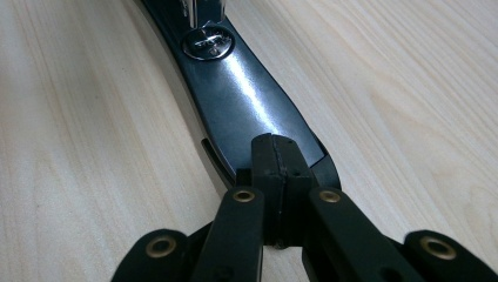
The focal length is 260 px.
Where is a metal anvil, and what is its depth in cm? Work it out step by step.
Position in the image: (207, 45)
Edge pixels: (187, 54), (230, 31)
Size in pixels = √((230 − 187)² + (54 − 31)²) = 49 px
True size ≈ 2.8 cm
Depth = focal length × true size ÷ size in pixels = 260 × 2.8 ÷ 49 = 14.9 cm
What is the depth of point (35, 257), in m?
0.103
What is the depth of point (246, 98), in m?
0.130
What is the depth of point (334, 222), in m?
0.061
